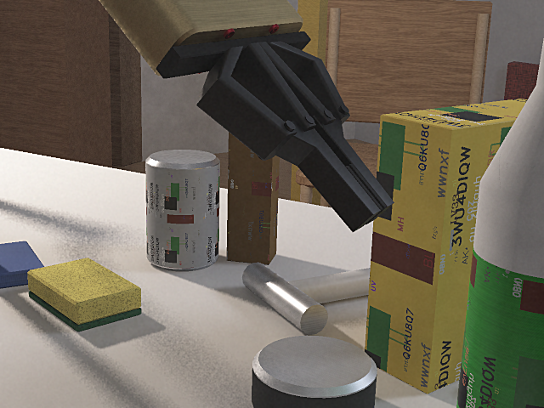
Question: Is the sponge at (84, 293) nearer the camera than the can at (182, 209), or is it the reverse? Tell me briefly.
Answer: The sponge, I think.

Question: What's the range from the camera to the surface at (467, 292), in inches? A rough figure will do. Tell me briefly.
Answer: 23 inches from the camera.

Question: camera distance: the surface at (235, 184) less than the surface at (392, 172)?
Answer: no

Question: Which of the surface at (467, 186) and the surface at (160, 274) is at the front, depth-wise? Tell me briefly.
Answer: The surface at (467, 186), by the look of it.

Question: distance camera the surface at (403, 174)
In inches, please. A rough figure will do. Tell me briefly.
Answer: Roughly 22 inches from the viewpoint.

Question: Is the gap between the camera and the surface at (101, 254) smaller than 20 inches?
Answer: no

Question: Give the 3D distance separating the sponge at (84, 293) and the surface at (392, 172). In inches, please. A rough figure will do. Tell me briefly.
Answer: Roughly 11 inches.

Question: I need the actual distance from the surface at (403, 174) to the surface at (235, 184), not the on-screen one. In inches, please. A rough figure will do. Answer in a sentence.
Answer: I get 11 inches.

